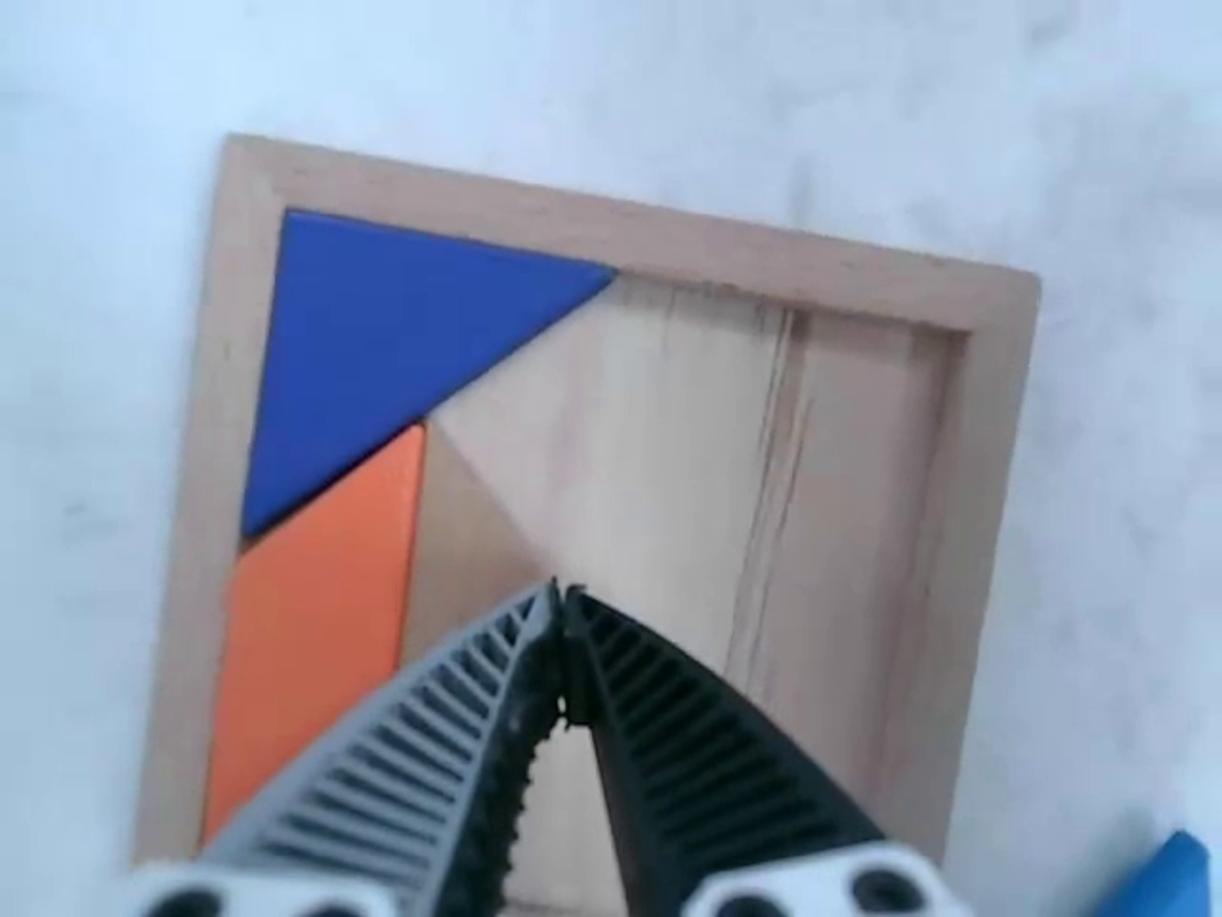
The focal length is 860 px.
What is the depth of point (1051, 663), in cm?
13.8
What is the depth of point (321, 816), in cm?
8.6
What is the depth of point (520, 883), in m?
0.14
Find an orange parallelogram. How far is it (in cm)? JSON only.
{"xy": [319, 587], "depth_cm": 14.1}
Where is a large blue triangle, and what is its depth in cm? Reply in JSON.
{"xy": [388, 316], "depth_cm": 14.1}
